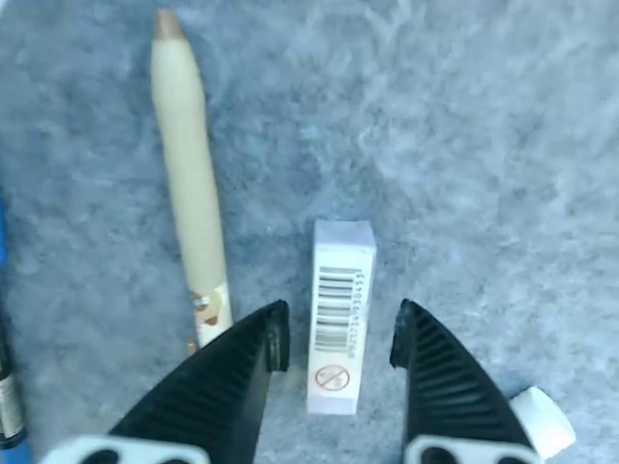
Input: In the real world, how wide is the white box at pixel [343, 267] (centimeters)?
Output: The real width of the white box at pixel [343, 267] is roughly 1.5 cm.
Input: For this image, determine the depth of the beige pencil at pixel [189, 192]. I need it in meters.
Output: The beige pencil at pixel [189, 192] sits 0.112 m from the camera.
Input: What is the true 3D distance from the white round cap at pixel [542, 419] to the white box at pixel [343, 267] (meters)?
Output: The white box at pixel [343, 267] lies at a distance from the white round cap at pixel [542, 419] of about 0.089 m.
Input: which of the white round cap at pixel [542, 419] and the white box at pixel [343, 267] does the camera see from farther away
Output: Of the white round cap at pixel [542, 419] and the white box at pixel [343, 267], the more remote from the camera is the white round cap.
